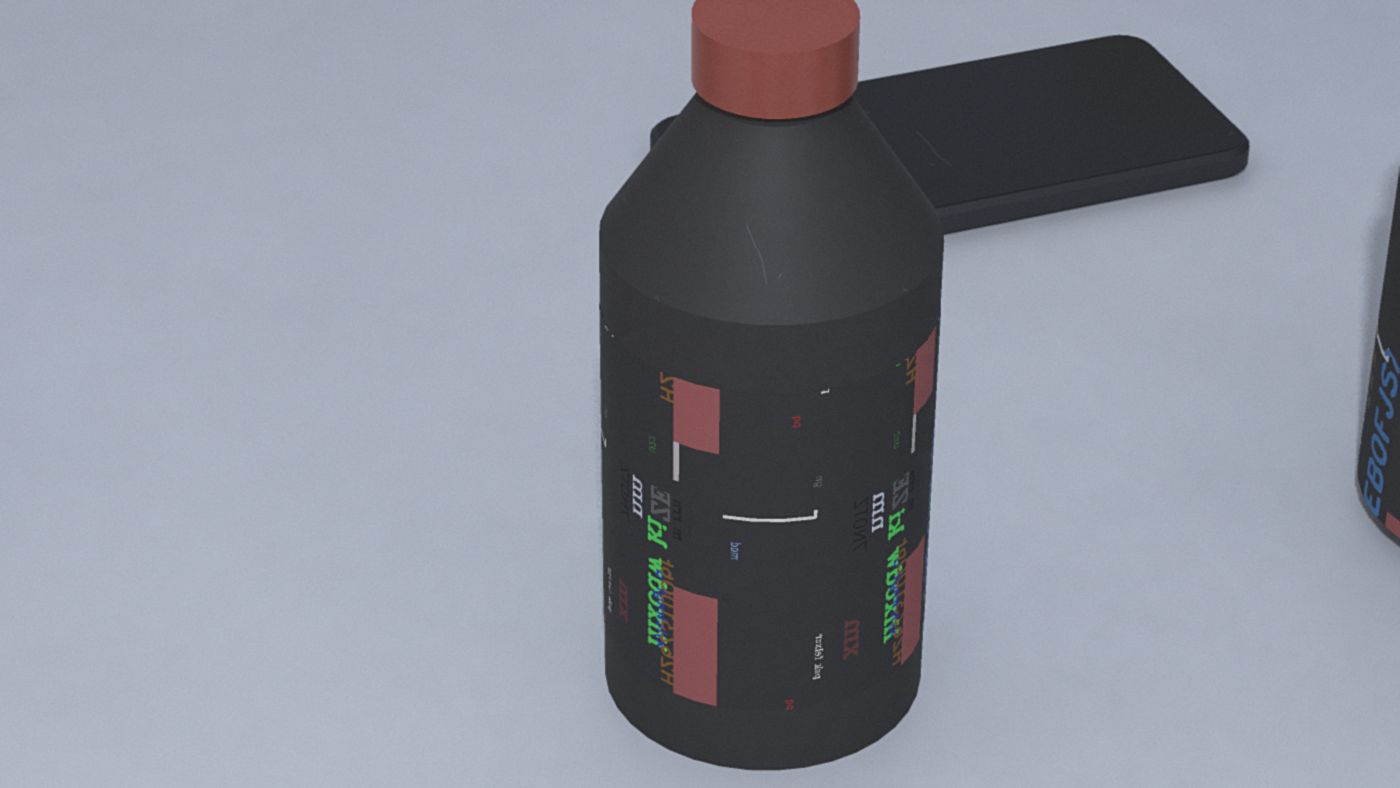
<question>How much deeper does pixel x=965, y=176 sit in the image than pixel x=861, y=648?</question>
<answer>183 millimetres</answer>
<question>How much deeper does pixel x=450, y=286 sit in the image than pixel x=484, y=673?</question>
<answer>121 millimetres</answer>
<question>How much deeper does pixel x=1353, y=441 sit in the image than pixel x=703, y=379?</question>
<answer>142 millimetres</answer>
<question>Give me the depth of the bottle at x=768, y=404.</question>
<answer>598 millimetres</answer>
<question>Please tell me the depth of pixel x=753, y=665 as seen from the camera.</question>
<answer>632 millimetres</answer>
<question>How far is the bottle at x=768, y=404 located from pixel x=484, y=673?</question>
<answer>107 millimetres</answer>
